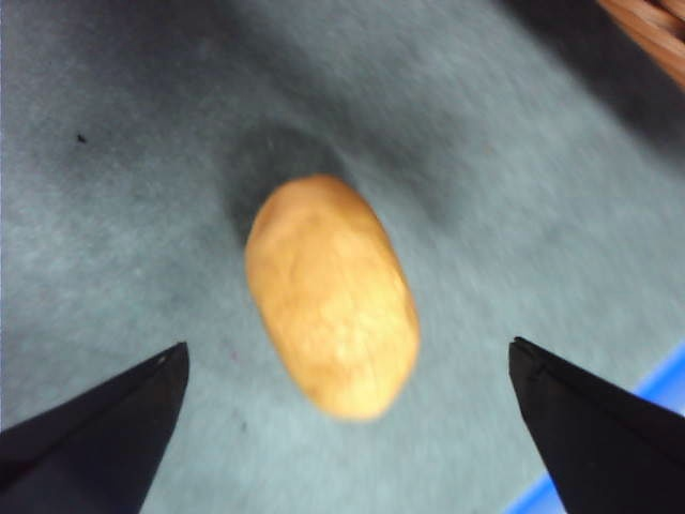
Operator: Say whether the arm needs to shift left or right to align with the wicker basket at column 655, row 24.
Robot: I'd say right.
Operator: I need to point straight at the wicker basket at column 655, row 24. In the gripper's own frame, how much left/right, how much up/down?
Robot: Shift 4.1 in to the right and 3.5 in up.
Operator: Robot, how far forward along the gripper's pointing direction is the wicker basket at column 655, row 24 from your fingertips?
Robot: 2.7 in from the fingertips.
